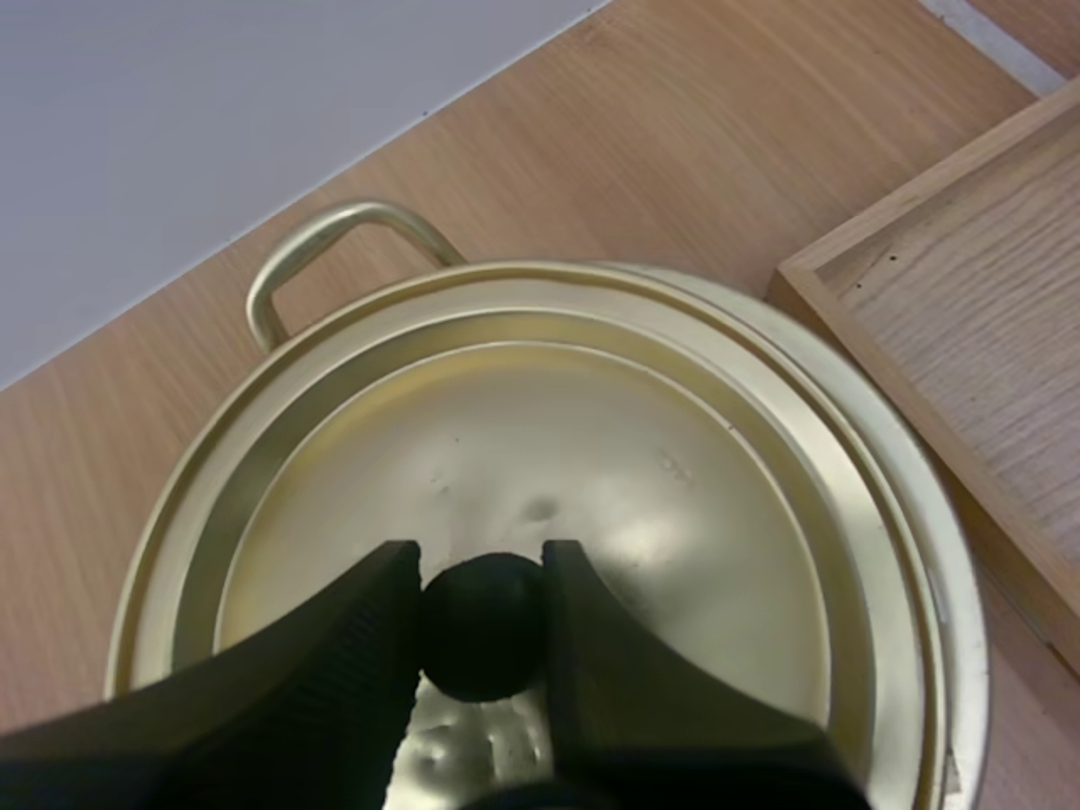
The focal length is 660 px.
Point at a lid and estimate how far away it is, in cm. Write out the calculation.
Location: (508, 405)
Edges: (188, 454), (899, 559)
Span in the image = sqrt((899 - 188)^2 + (559 - 454)^2) = 719 px
Real span: about 15.7 cm
Depth = focal length * real span / span in the image = 660 * 15.7 / 719 = 14.4 cm
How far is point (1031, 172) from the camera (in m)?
0.22
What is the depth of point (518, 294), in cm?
16.1
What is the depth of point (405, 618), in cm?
11.1
